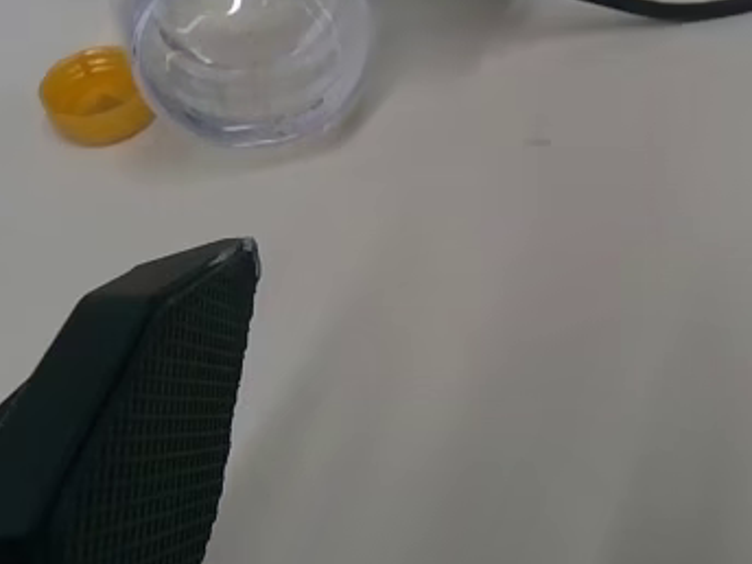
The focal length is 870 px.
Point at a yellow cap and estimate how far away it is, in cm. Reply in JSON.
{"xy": [90, 95], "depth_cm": 25.8}
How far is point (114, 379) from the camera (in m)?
0.07
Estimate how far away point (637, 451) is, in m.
0.19
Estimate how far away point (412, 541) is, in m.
0.18
